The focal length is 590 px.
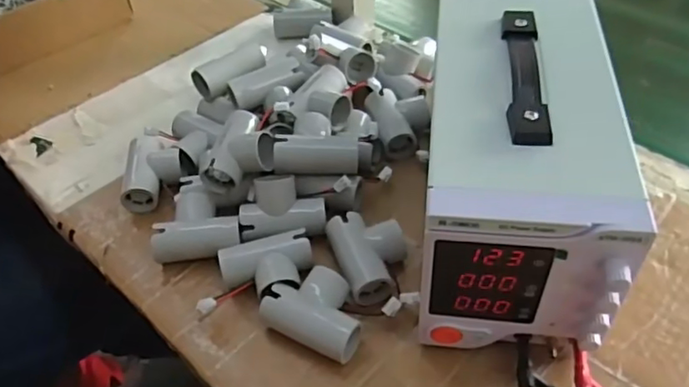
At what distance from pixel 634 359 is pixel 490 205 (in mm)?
192

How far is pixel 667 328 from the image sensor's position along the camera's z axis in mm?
441

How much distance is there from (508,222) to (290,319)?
0.184 meters

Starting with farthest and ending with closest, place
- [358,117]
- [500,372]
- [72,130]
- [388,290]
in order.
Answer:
[72,130] → [358,117] → [388,290] → [500,372]

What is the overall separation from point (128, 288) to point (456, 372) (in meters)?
0.279

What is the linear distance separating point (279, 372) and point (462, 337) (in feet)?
0.451

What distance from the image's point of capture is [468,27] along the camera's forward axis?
45.7cm

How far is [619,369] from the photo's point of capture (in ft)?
1.385

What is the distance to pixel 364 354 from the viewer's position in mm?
441

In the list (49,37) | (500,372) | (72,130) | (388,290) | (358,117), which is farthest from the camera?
(49,37)

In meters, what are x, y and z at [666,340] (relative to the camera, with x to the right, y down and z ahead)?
(0.238, 0.109, 0.434)

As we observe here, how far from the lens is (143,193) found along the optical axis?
54.7 centimetres

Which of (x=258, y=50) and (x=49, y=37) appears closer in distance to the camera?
(x=258, y=50)

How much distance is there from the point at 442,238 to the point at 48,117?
53.3cm

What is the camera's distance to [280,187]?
505 millimetres

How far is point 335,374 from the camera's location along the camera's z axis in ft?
1.412

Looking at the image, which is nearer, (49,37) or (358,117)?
(358,117)

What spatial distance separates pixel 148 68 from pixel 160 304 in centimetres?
36.2

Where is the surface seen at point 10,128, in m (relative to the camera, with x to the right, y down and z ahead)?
(-0.378, -0.073, 0.666)

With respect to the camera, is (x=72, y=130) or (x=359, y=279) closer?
(x=359, y=279)

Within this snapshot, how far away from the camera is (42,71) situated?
0.749m

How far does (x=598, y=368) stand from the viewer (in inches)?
16.50

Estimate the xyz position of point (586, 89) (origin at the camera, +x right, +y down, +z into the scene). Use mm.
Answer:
(166, -71, 403)
